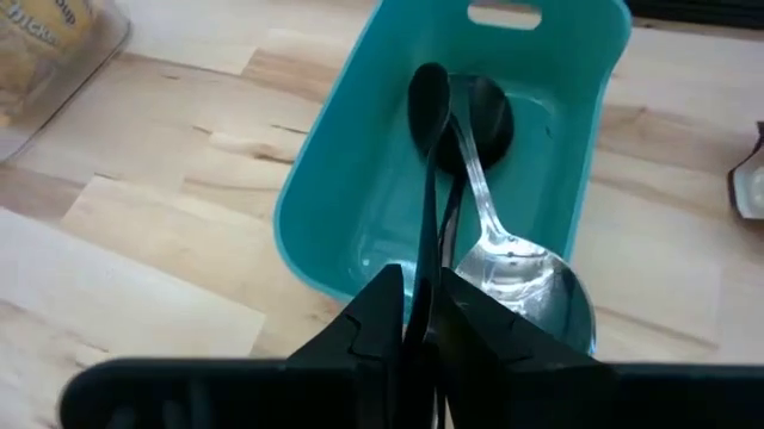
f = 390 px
Lining up with the metal spoon at (507, 256) — what's the left/right and up/down move for the gripper?
1) 27 millimeters left, then 4 millimeters up
2) 27 millimeters right, then 4 millimeters up

2

What does the arm have to do, in the gripper's frame, to bring its fingertips to the teal bin at (346, 155)?
1) 26 millimeters right, then 21 millimeters down, then 72 millimeters forward
2) 26 millimeters left, then 21 millimeters down, then 72 millimeters forward
3) 26 millimeters left, then 21 millimeters up, then 72 millimeters forward
4) 26 millimeters right, then 21 millimeters up, then 72 millimeters forward

3

How much more must the gripper move forward for its fingers to be level with the metal spoon at (507, 256)?

9 millimeters

